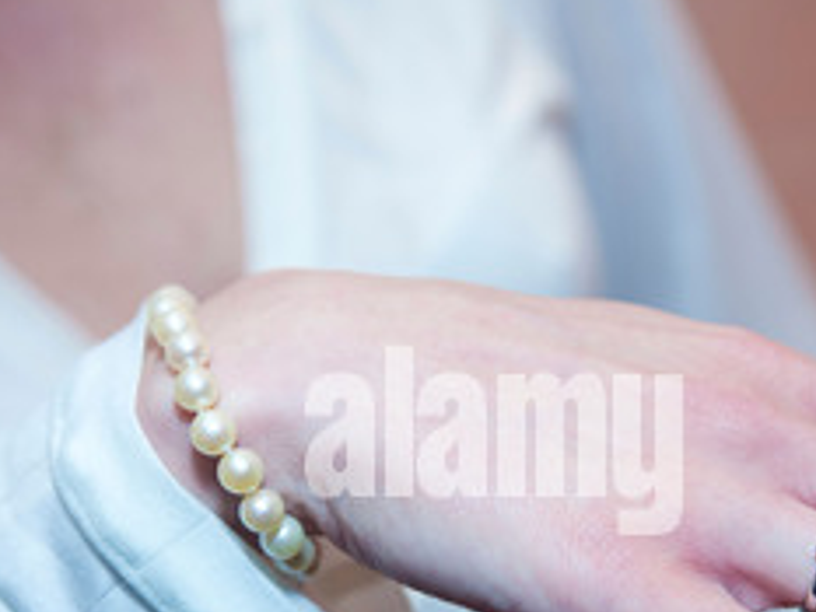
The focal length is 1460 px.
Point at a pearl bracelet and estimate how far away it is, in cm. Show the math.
Pixel: (225, 431)
Edge pixels: (155, 292), (295, 575)
Size in the image = sqrt((295 - 155)^2 + (575 - 292)^2) = 316 px
Physical size: about 5.4 cm
Depth = focal length * physical size / size in the image = 1460 * 5.4 / 316 = 24.9 cm
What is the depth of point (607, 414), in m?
0.256
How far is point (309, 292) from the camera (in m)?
0.263
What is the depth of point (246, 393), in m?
0.251
